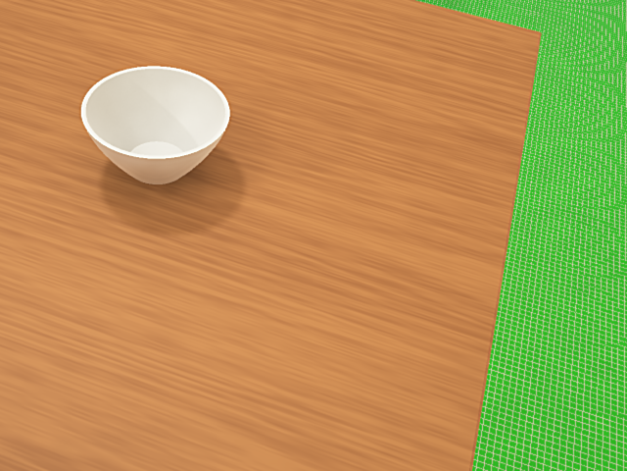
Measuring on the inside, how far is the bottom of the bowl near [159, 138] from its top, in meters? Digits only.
0.046

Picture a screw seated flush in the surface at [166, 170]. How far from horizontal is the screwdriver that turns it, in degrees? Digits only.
27

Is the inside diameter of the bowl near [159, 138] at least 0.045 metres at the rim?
Yes.

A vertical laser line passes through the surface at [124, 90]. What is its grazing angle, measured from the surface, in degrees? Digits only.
24

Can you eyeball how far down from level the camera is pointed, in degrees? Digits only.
46

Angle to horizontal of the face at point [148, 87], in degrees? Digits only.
65

